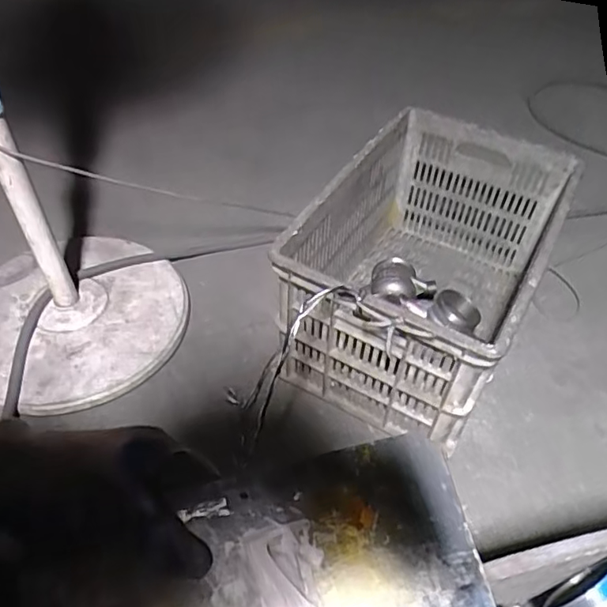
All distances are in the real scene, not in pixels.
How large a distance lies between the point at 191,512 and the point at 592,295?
922 millimetres

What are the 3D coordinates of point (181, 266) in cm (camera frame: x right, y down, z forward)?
(-23.3, -7.0, 106.2)

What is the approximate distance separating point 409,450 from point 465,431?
551 mm

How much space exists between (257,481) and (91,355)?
25.14 inches

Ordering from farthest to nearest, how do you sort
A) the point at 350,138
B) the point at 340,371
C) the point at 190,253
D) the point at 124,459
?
1. the point at 350,138
2. the point at 190,253
3. the point at 340,371
4. the point at 124,459

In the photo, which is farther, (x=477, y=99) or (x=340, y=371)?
(x=477, y=99)

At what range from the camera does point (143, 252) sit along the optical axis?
1015mm

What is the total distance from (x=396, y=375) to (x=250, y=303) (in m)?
0.35

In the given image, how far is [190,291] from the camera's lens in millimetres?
1033

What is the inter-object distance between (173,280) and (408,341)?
1.551ft

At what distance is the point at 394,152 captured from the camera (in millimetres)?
951

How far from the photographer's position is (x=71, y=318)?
2.968ft

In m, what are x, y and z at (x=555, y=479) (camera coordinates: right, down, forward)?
(0.364, 0.254, 0.805)

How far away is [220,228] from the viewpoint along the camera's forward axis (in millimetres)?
1080

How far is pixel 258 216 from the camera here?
3.445 feet

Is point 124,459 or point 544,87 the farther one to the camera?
point 544,87

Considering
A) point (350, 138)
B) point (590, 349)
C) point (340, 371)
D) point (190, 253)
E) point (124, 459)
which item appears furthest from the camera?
point (350, 138)

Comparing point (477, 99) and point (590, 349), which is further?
point (477, 99)

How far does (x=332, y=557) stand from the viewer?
30.5 centimetres

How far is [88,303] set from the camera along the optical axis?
927 mm

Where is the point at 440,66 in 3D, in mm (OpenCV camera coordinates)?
(307, -530, 1246)

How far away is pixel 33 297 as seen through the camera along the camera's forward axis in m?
0.92

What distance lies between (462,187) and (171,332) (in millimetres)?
562
